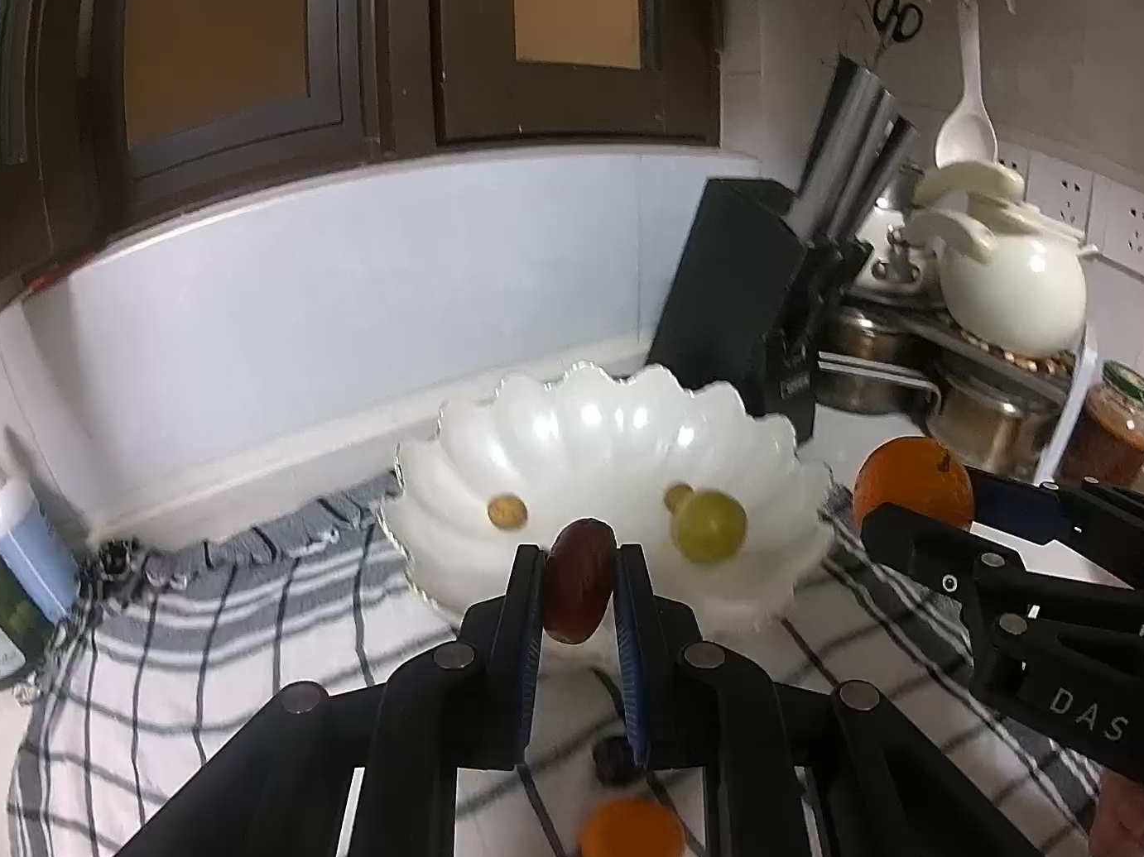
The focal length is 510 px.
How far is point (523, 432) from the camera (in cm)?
41.0
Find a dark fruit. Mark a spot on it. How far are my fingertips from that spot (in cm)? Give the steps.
Where the fingertips would meet: at (576, 562), depth ≈ 13.1 cm
Dark fruit: at (581, 560), depth ≈ 11.8 cm
Ahead = object depth − fingertip depth = 11.8 − 13.1 = -1.3 cm
Right of the fingertips ≈ 0.1 cm
Down from the fingertips ≈ -0.4 cm
Distance = √(ahead² + right² + down²) = √((-1.3)² + 0.1² + (-0.4)²) = 1.4 cm
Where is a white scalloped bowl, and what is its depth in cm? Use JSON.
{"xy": [585, 444], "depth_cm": 42.2}
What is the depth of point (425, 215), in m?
0.360
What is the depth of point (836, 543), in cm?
34.0
